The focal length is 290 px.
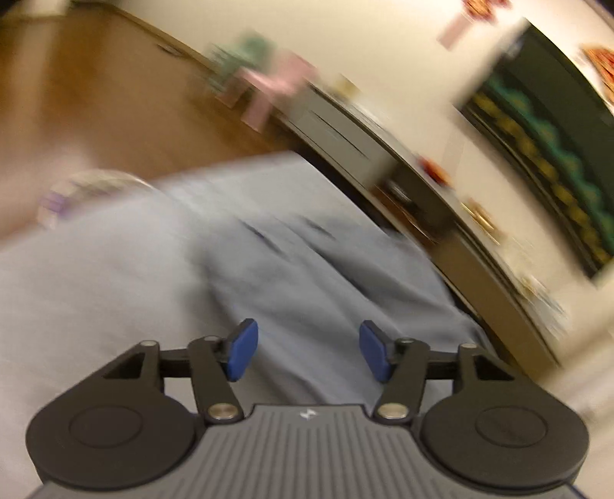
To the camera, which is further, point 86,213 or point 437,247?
point 437,247

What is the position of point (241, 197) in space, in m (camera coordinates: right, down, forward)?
(-0.084, -0.087, 0.358)

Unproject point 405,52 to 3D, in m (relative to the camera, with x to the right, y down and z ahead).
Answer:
(0.583, -1.258, 1.292)

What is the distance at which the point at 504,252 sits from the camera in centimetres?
139.0

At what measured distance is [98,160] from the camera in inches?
31.56

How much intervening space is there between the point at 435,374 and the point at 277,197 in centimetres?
35.4

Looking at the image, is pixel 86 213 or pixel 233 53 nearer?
pixel 86 213

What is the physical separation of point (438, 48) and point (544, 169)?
916 mm

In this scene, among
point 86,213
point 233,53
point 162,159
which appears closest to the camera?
point 86,213

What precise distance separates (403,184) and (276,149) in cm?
75.6

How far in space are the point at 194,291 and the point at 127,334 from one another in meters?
0.07

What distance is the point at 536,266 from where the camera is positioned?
1389 millimetres

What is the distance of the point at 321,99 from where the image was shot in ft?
4.46

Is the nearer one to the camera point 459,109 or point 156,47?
point 459,109

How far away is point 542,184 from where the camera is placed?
116.0 cm

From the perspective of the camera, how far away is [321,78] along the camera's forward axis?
160.7 cm

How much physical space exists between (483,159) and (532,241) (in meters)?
0.59

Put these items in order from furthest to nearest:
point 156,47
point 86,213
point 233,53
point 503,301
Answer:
point 156,47, point 233,53, point 503,301, point 86,213

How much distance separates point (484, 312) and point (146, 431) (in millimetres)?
1644

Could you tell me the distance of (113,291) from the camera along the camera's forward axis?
192mm

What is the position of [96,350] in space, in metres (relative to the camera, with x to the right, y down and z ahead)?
(-0.150, 0.061, 0.158)

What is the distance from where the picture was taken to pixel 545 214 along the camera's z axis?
125.6 centimetres

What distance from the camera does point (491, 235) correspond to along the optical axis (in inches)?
57.86
